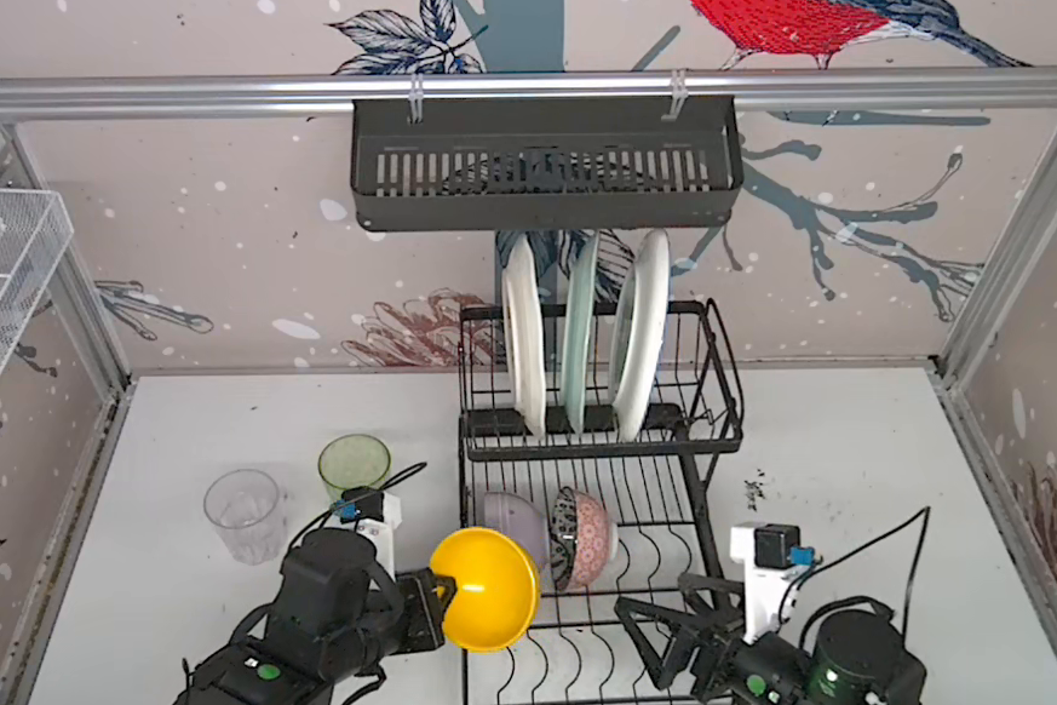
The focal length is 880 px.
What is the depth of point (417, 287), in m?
1.179
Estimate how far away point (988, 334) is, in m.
1.201
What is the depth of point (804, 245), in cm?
113.7
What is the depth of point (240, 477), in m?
1.012
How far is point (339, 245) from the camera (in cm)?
113.3
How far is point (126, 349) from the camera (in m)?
1.248
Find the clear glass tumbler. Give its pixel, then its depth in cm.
(245, 505), 104.9 cm
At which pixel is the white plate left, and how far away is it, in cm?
(521, 311), 78.1 cm
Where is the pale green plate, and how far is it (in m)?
(580, 308), 0.777 m
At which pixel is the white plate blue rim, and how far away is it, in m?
(641, 344), 0.774 m
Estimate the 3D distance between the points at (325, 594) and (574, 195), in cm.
65.1
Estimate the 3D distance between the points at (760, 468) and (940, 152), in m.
0.425
